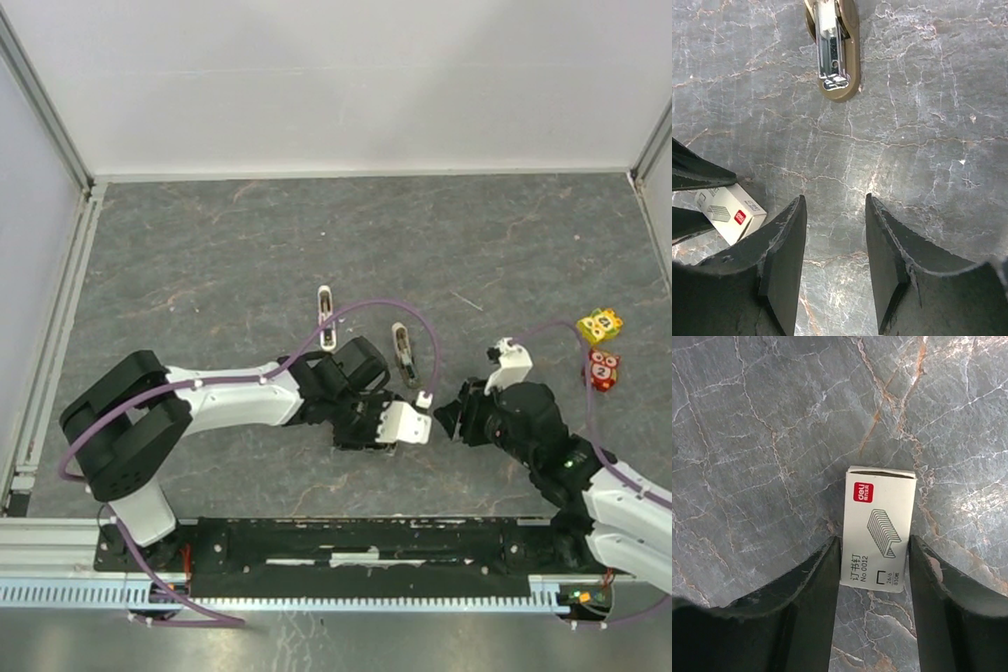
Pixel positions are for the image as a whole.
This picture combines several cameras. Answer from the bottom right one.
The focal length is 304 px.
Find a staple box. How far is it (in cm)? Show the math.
Position in the image: (879, 511)
Edges: (869, 589), (882, 469)
Size in pixels = √((882 − 869)² + (589 − 469)²) = 121 px
Actual size ≈ 5.5 cm
Distance from the camera = focal length × actual size ÷ size in pixels = 304 × 5.5 ÷ 121 = 13.8 cm
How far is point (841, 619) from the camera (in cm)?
16.7
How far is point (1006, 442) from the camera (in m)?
0.136
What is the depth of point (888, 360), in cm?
13.1
